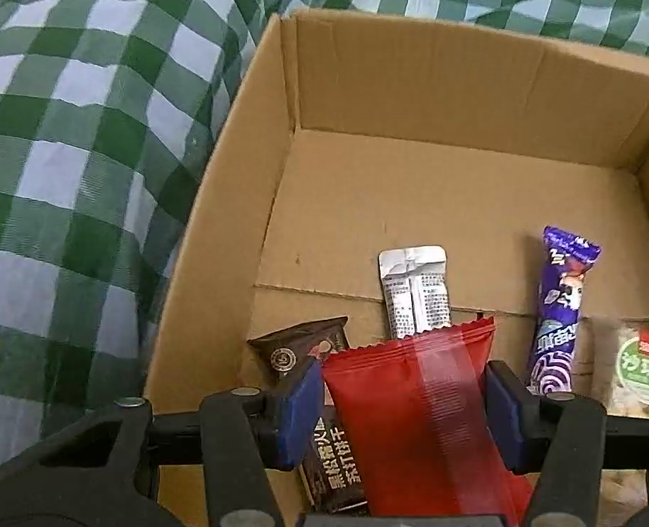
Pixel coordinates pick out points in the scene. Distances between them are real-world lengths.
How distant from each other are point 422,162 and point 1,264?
0.887 ft

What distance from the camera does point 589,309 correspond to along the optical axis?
0.953 ft

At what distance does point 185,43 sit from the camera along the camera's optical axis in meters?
0.29

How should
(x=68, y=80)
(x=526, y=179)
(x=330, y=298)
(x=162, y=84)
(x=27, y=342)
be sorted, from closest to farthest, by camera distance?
(x=27, y=342) < (x=68, y=80) < (x=162, y=84) < (x=330, y=298) < (x=526, y=179)

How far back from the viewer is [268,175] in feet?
1.05

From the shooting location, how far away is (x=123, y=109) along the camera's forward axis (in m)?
0.25

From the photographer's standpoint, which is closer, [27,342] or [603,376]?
[27,342]

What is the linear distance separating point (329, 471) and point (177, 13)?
0.27 metres

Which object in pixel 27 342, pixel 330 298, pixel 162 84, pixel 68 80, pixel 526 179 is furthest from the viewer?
pixel 526 179

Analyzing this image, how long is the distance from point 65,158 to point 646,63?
0.34 metres

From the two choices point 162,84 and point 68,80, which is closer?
point 68,80

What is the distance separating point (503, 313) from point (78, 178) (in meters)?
0.24

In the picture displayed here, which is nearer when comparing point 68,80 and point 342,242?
point 68,80

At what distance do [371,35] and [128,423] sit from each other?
0.28 m

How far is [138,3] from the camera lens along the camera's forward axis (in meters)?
0.28

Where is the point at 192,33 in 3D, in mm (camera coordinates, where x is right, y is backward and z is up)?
(-86, -300, 140)

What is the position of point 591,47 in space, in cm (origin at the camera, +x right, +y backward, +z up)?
(16.2, -27.7, 13.4)

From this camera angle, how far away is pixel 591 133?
32.6cm

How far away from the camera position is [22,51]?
9.36 inches

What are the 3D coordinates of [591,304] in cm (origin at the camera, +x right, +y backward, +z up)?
(16.1, -29.2, -2.7)

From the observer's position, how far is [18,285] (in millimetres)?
193

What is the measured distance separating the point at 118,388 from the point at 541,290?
0.23m

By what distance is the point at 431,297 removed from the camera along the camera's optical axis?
0.29 m
